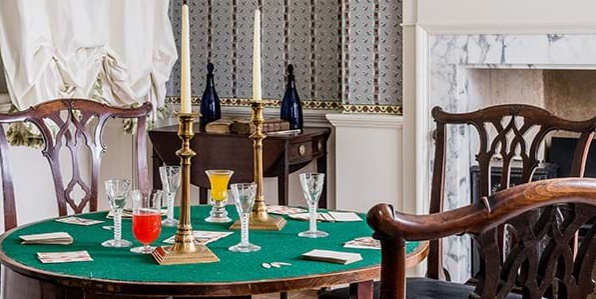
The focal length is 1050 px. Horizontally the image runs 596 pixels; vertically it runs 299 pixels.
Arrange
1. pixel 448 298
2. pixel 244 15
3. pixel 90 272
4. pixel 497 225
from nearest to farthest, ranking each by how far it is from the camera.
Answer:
pixel 497 225, pixel 90 272, pixel 448 298, pixel 244 15

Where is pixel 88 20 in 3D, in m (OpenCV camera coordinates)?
(-0.85, -0.53, 4.25)

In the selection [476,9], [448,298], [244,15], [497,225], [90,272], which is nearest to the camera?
[497,225]

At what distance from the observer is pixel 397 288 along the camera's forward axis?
1.45 metres

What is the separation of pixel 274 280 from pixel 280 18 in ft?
10.0

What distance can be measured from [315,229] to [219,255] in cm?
39

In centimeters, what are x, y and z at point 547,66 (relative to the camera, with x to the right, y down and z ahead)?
(98, -33, 418)

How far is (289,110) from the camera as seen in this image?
4678mm

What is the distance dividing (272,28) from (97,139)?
6.35ft

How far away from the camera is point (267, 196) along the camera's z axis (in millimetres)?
5094

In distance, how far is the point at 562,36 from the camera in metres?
4.13

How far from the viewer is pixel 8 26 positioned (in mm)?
3901

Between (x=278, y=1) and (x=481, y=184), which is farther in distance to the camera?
(x=278, y=1)

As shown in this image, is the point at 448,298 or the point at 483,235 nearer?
the point at 483,235

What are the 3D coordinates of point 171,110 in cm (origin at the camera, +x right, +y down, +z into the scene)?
(-62, -19, 512)

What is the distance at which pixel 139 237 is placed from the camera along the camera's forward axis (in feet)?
7.57

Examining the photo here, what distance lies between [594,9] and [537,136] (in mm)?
1362

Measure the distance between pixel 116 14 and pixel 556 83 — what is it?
75.5 inches

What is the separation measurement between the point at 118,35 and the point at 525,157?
215 cm

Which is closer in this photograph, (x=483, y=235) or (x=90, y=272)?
(x=483, y=235)

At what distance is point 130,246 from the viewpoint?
7.73 feet

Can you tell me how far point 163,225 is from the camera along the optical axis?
267cm

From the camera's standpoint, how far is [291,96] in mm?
4691
